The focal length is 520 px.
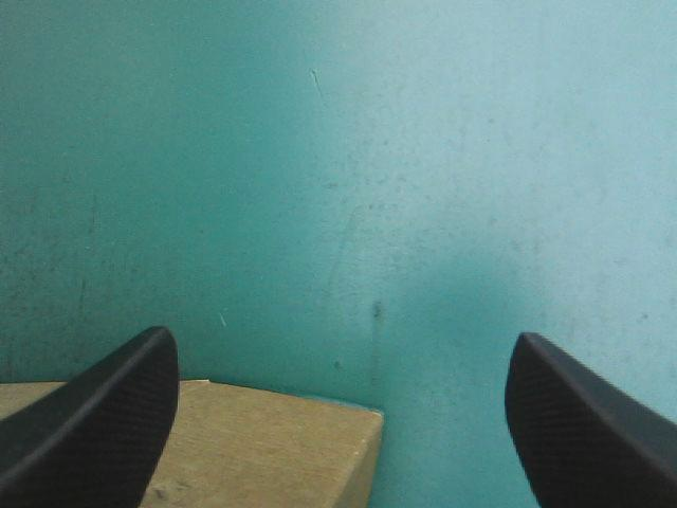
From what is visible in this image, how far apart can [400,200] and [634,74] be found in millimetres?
134

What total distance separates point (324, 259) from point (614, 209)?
0.155m

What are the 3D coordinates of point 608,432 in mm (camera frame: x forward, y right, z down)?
(82, 42, 31)

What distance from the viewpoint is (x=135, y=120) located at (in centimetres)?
34.0

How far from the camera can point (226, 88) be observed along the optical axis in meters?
0.326

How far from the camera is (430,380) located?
285mm

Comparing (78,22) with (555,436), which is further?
(78,22)

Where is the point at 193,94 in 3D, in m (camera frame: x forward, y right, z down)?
(0.331, -0.091, -0.085)

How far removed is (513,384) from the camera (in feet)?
0.387

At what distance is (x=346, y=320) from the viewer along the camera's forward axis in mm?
298

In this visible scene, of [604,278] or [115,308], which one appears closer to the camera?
[604,278]

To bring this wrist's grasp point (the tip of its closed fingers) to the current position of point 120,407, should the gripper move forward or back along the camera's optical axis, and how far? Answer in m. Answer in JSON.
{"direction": "back", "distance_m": 0.029}

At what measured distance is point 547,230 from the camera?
0.275 metres

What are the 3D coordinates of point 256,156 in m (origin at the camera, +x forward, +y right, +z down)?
(0.318, -0.049, -0.045)

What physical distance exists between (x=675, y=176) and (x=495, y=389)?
0.140 m

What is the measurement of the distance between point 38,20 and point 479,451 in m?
0.392

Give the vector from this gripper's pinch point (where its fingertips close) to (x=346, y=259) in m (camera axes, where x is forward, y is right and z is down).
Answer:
(0.178, 0.004, -0.015)

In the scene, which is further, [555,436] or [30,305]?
[30,305]

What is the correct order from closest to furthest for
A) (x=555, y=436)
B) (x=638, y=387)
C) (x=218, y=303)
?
(x=555, y=436)
(x=638, y=387)
(x=218, y=303)

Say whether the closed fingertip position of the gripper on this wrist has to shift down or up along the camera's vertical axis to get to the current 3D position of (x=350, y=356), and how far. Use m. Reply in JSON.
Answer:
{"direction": "down", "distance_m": 0.040}

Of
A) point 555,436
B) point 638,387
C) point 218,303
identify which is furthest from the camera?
point 218,303

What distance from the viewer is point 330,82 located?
1.016 feet

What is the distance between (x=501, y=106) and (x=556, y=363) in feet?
0.689

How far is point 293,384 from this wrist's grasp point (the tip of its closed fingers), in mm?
191

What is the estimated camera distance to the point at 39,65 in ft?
1.180

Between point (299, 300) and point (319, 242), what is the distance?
0.035 meters

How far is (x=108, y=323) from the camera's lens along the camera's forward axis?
1.099 feet
